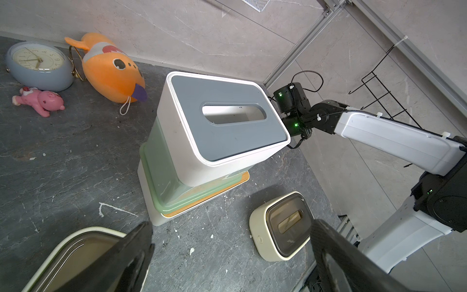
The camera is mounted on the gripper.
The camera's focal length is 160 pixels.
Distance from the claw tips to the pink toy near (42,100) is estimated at 42.3 cm.
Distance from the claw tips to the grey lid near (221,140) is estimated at 10.5 cm.
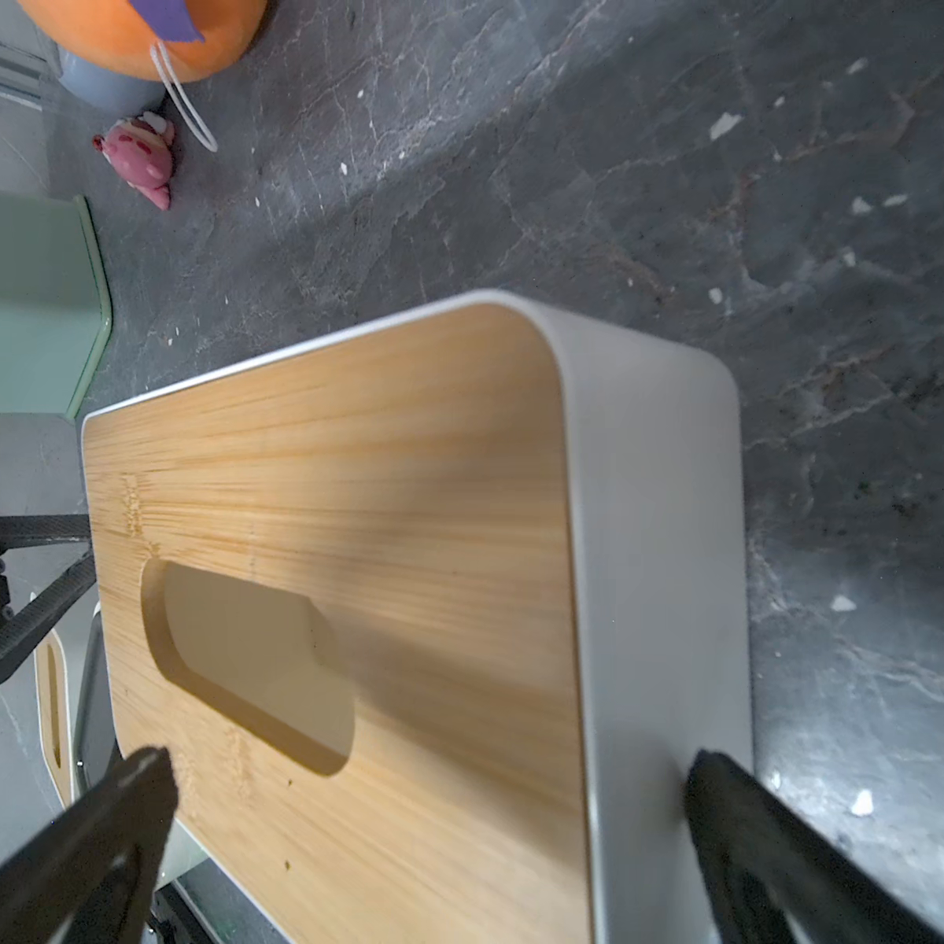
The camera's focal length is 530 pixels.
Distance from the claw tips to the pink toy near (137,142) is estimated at 36.8 cm.
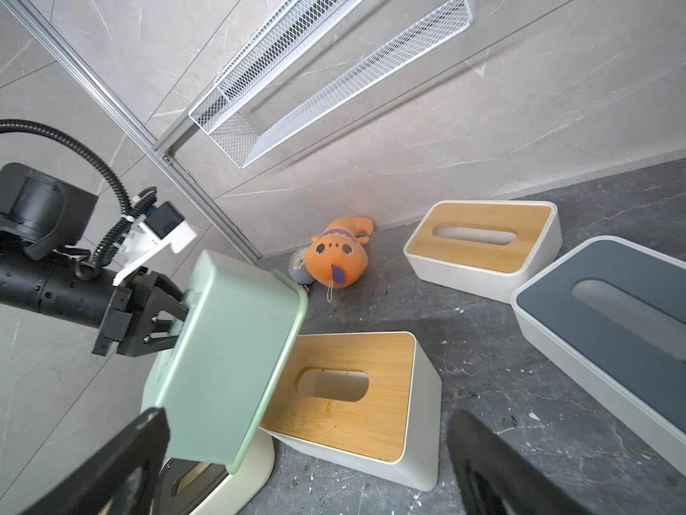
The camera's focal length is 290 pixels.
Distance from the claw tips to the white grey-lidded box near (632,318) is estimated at 33.2 cm.
